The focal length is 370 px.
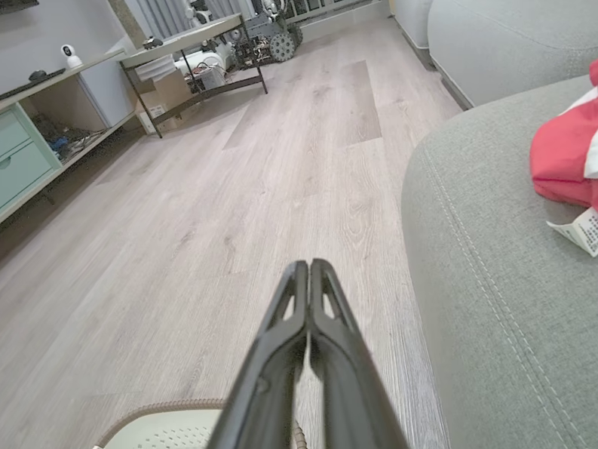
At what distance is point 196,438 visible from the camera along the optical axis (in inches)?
21.15

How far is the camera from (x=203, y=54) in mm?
3013

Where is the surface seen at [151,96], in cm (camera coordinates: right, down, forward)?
(-87.7, -76.1, 224.4)

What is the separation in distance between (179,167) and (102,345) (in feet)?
3.31

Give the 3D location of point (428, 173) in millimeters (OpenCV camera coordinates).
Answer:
(151, -58, 433)

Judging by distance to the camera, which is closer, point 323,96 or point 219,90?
point 323,96

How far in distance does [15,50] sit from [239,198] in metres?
1.76

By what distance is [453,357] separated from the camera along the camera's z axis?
11.47 inches

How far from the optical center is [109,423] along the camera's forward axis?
728mm

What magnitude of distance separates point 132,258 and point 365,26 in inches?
113.04

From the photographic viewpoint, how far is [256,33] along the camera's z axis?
3.08 meters

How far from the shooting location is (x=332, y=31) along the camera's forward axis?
341.7 cm

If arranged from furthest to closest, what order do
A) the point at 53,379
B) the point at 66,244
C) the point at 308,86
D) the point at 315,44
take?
the point at 315,44
the point at 308,86
the point at 66,244
the point at 53,379

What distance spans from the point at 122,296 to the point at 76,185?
1.34 meters

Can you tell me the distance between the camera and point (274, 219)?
112.0cm

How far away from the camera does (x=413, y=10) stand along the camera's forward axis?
168.6cm

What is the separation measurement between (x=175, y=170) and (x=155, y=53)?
0.79m

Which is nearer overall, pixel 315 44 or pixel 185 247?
pixel 185 247

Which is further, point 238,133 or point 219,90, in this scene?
point 219,90

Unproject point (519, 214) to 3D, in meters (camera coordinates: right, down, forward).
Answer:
(0.184, -0.008, 0.309)

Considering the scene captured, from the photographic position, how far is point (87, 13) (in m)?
2.58

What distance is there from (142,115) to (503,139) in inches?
91.87

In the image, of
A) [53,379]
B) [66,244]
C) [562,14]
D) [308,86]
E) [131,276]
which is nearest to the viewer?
[562,14]
